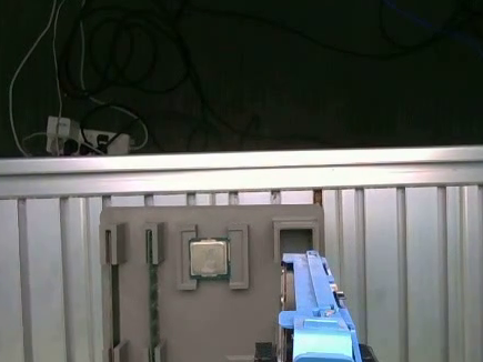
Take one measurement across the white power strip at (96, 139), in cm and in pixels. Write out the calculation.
Real size ≈ 22.1 cm
Endpoints: (47, 135), (131, 142)
Size in the image = √((131 - 47)² + (142 - 135)²) = 84 px
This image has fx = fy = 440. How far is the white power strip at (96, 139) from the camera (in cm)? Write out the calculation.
Distance from the camera = focal length · real size / size in the image = 440 · 22.1 / 84 = 115.8 cm
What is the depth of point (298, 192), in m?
0.418
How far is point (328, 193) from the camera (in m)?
0.419
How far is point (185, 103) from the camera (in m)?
1.234
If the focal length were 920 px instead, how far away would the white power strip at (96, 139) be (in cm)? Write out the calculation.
Distance from the camera = focal length · real size / size in the image = 920 · 22.1 / 84 = 242.0 cm
